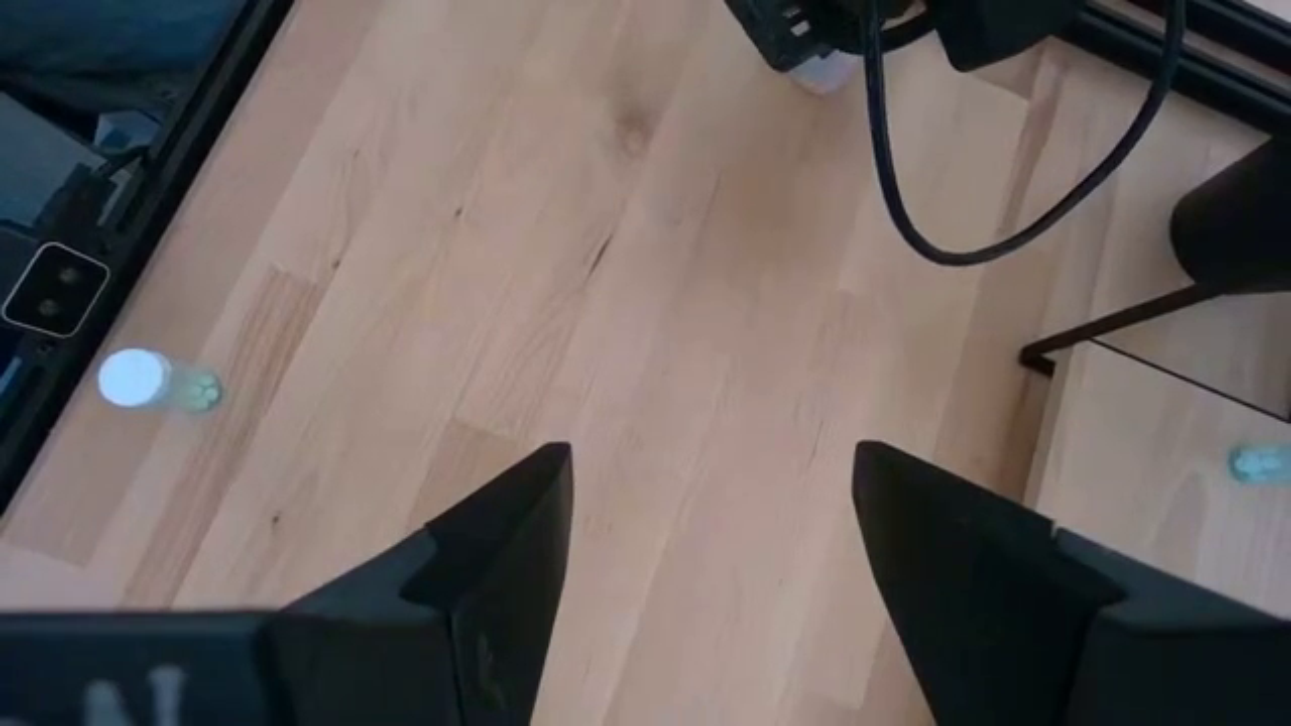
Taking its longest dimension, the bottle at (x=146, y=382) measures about 2.4 inches.
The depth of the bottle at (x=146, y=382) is 11.8 inches.
